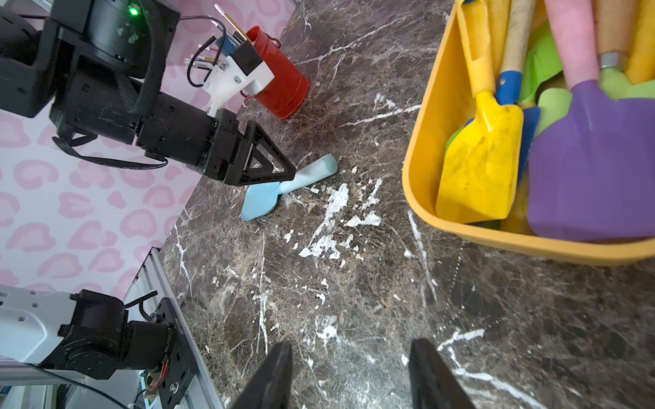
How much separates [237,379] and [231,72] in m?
0.34

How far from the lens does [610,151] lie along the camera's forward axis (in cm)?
15.1

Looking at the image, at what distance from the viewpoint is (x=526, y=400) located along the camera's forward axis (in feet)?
0.54

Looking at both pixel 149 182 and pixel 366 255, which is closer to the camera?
pixel 366 255

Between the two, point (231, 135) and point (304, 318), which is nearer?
point (231, 135)

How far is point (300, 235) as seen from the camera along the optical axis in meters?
0.37

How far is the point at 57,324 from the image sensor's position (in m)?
0.34

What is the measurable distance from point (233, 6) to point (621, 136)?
794 mm

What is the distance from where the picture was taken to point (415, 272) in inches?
9.64

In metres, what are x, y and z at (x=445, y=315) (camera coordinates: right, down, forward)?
(0.096, 0.083, 0.215)

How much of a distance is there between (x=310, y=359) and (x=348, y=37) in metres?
0.48

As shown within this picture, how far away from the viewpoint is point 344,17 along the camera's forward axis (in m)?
0.53

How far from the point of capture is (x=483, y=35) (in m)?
0.21

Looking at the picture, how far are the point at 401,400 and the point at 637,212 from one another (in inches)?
7.56

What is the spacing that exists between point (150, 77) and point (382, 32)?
34.1 centimetres

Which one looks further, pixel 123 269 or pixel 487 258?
pixel 123 269

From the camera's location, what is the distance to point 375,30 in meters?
0.44

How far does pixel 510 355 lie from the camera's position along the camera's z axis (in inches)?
7.02

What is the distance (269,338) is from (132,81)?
281 mm

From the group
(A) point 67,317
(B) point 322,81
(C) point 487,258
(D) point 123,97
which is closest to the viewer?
(C) point 487,258

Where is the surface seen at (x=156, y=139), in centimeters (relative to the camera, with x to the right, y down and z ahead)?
(-15.6, -5.6, 26.2)

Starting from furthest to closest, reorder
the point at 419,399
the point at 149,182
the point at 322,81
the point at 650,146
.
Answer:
1. the point at 149,182
2. the point at 322,81
3. the point at 650,146
4. the point at 419,399

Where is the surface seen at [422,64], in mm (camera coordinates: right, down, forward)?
(122, -167, 342)
